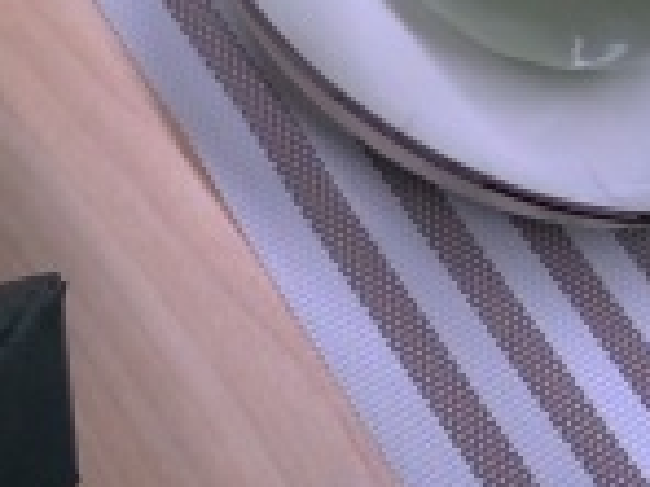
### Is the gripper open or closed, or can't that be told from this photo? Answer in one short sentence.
It can't be told from this photo whether the gripper is open or closed.

### What distance is the spot at pixel (612,89) from the camera at, in inches?
9.7 inches.

### From this vantage point, how far off is the mat at (546,392), in inches?
8.2 inches.

### How far apart are the mat at (546,392) and the spot at pixel (331,10) in real space, point to point, in inches?
4.1 inches.

### Please determine how far apart the spot at pixel (318,133) and the spot at pixel (511,32) are. I need it in inches.
1.9 inches.

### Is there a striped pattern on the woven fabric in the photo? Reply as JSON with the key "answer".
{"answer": "yes"}

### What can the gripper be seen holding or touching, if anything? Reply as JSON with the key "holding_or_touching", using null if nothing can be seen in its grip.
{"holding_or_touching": null}

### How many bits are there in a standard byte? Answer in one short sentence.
A standard byte has eight bits.

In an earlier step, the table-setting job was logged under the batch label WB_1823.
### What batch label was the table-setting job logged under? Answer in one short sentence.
The job was logged under the batch label WB_1823.

